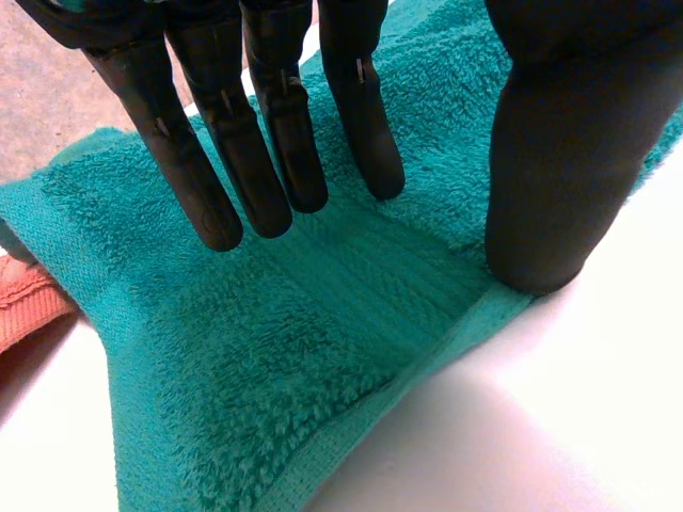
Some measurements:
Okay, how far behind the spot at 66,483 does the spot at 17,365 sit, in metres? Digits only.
0.044
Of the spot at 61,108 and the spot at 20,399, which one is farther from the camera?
spot at 61,108
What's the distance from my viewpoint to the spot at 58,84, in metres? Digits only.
0.478
